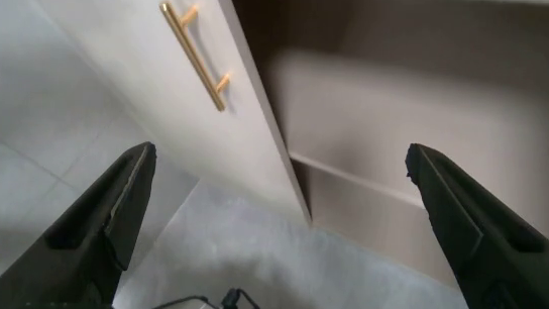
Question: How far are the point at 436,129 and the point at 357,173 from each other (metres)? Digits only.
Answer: 0.130

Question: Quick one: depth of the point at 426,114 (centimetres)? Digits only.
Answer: 50.3

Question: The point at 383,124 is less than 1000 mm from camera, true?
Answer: Yes

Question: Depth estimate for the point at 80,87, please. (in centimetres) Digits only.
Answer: 65.7

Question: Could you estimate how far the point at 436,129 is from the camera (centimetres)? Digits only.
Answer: 48.5

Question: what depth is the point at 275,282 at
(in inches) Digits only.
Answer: 32.4

